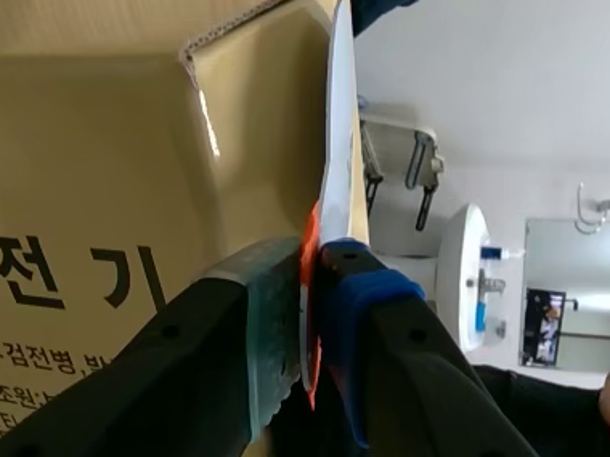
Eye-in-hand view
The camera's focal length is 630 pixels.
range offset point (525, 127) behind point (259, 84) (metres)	1.96
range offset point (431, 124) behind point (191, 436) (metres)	2.13
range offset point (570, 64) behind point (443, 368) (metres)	1.60
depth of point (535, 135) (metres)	2.14
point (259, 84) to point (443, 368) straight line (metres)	0.08
